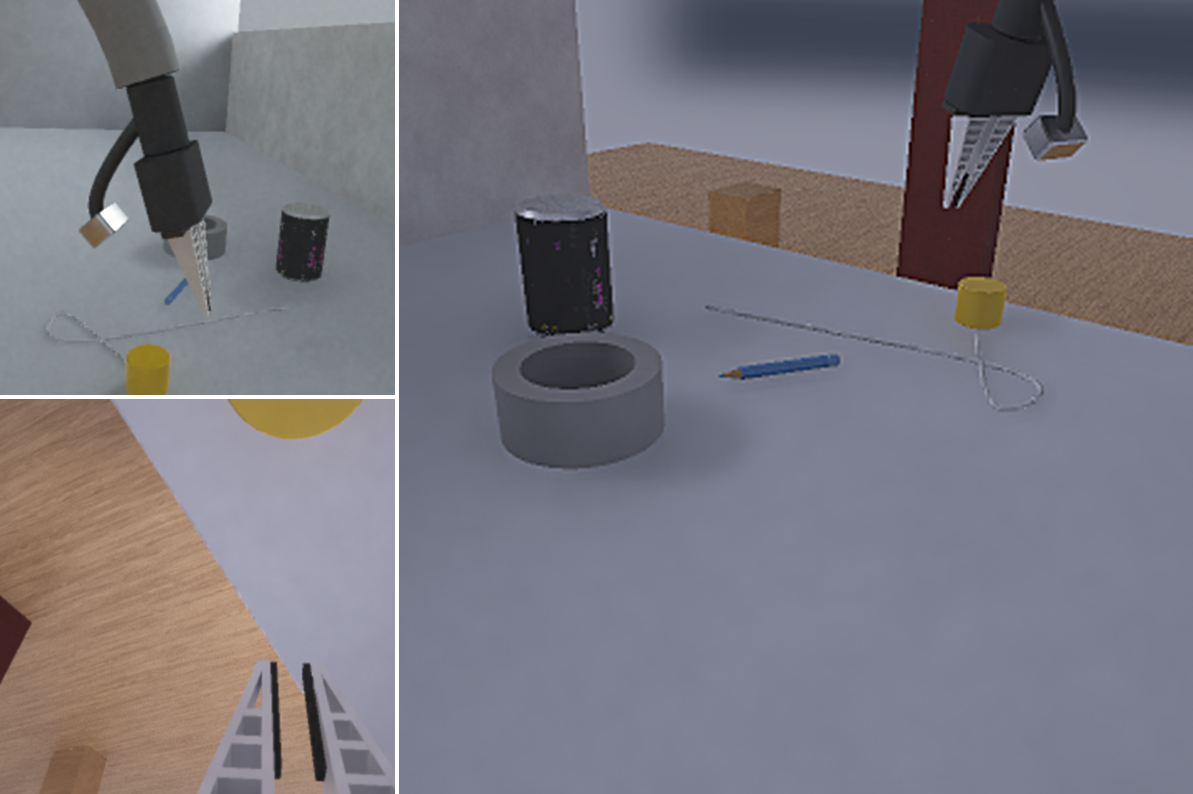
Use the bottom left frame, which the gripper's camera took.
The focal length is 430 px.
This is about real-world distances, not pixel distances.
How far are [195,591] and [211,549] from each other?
1.320m

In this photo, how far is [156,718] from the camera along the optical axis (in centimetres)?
214.8

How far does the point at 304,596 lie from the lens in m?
0.223

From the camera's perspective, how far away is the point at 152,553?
1431mm

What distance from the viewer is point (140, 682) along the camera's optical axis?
6.382 ft

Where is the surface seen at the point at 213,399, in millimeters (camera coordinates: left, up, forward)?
(-6, 73, 160)

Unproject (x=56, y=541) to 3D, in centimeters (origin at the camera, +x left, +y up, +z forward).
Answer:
(44.9, 17.8, 143.7)

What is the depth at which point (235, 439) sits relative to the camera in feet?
0.556

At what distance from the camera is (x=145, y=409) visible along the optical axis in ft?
0.544

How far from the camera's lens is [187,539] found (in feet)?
4.519

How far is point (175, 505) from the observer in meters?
1.294

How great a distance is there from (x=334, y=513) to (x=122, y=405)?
9.8 cm

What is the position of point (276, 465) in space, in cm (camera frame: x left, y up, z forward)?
(-3.3, 5.4, 17.5)

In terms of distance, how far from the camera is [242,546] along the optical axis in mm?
205
